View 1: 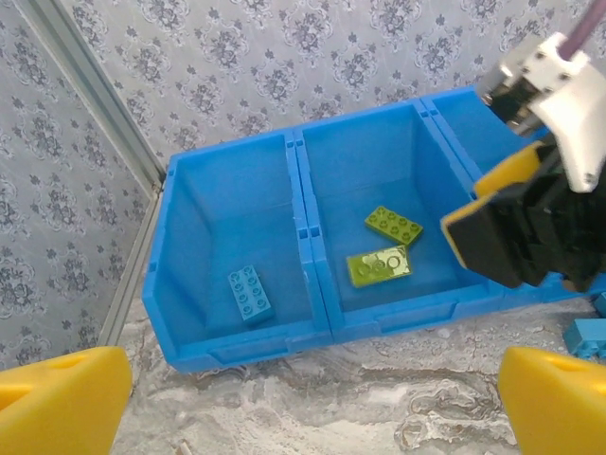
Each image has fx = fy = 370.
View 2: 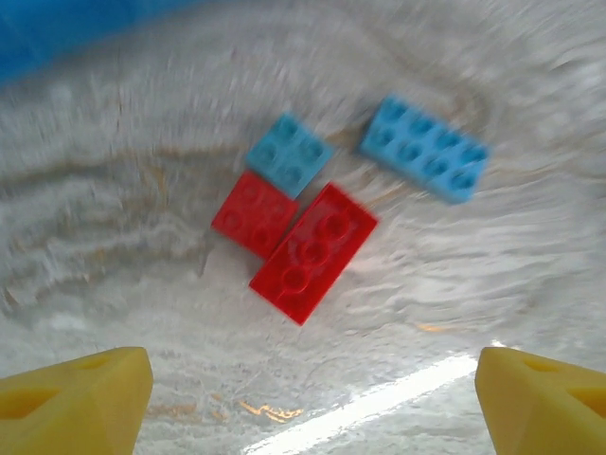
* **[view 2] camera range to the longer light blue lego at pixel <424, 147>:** 19.1 cm
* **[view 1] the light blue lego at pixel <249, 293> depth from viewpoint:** 40.7 cm
